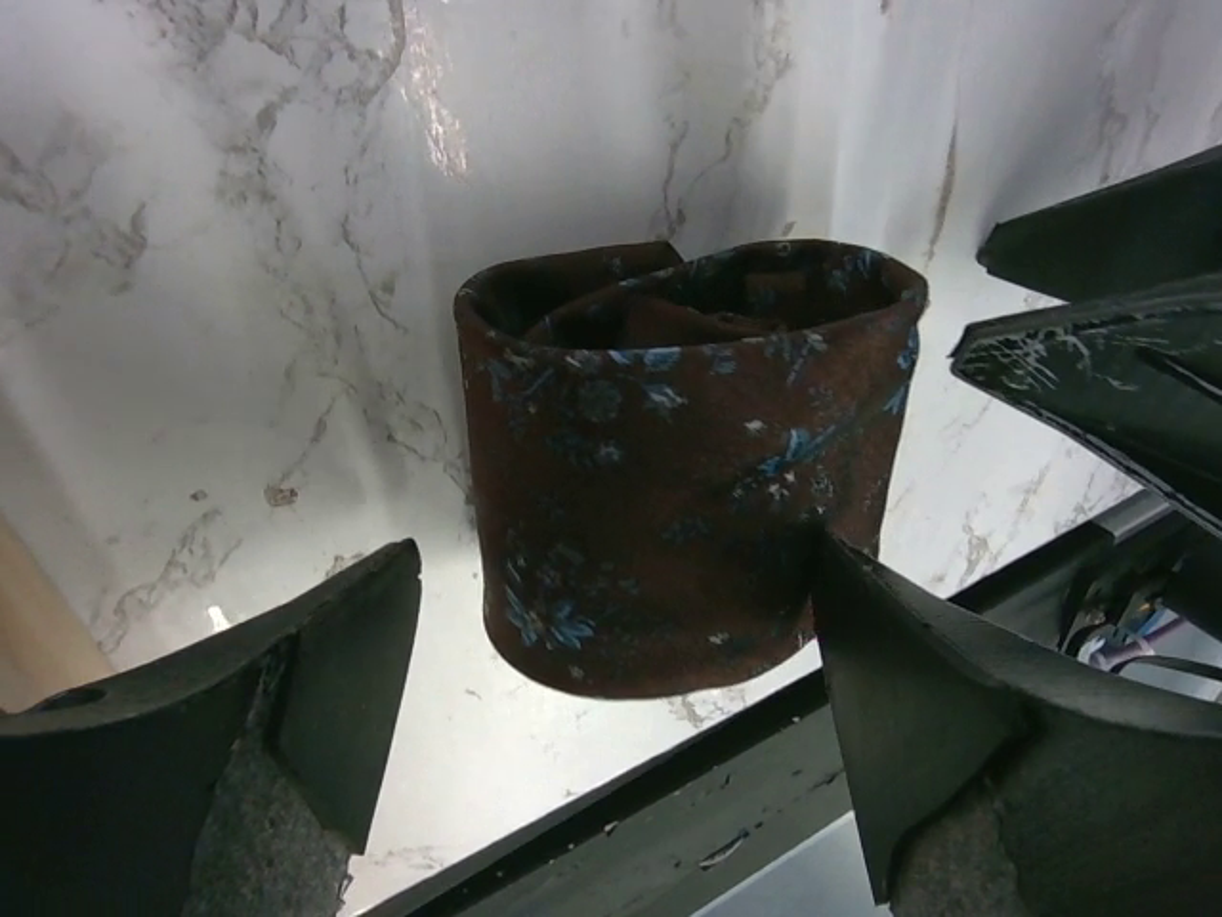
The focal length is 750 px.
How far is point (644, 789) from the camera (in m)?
0.29
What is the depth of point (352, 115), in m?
0.12
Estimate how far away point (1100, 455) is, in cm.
16.3
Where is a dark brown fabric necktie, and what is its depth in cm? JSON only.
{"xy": [673, 411], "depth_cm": 11.2}
